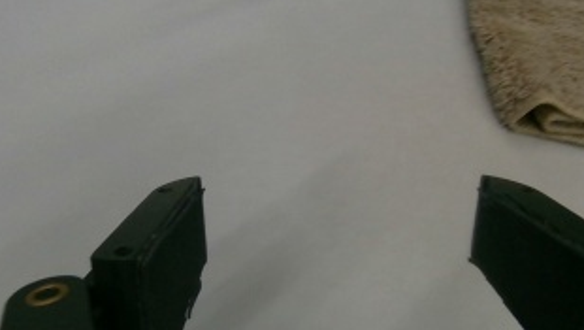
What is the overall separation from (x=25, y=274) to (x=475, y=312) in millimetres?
158

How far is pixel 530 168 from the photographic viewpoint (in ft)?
0.635

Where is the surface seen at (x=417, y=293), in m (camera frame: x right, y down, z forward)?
(0.047, 0.048, 0.150)

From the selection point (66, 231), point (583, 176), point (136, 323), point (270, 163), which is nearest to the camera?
point (136, 323)

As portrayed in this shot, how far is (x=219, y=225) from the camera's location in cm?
15.2

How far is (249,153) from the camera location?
17.1 cm

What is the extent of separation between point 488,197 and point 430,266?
75 mm

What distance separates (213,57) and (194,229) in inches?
5.07

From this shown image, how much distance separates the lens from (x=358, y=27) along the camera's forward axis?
0.228m

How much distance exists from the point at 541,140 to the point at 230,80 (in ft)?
0.518

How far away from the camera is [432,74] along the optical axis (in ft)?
0.715

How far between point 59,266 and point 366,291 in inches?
4.18

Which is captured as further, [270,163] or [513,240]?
[270,163]

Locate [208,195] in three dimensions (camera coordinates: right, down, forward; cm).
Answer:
(-3.2, 1.2, 15.8)

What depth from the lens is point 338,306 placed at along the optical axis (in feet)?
0.468

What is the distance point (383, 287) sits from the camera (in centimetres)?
14.9

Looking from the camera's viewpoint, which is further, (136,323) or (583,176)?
(583,176)

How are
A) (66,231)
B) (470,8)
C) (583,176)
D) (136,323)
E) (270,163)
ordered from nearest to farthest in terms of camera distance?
(136,323) → (66,231) → (270,163) → (583,176) → (470,8)

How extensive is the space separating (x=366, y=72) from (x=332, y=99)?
0.092 ft

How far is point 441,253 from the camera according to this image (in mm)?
161

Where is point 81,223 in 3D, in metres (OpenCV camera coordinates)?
(-0.074, 0.021, 0.143)

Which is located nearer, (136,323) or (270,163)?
(136,323)

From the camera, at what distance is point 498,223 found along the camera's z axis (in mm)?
87
